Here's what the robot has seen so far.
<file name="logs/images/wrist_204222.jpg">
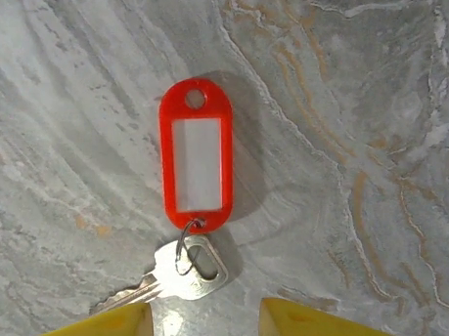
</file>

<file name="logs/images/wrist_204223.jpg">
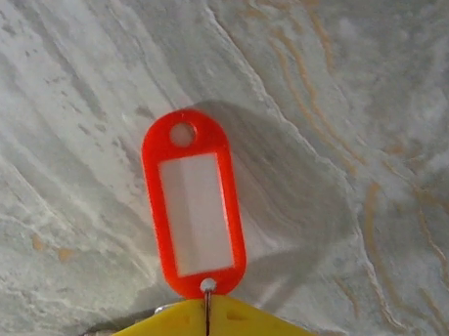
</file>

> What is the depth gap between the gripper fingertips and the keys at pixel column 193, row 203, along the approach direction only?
17 mm
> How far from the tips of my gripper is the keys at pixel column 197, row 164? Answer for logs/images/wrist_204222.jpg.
47 mm
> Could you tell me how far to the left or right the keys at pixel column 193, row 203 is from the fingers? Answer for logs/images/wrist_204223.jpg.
3 mm left
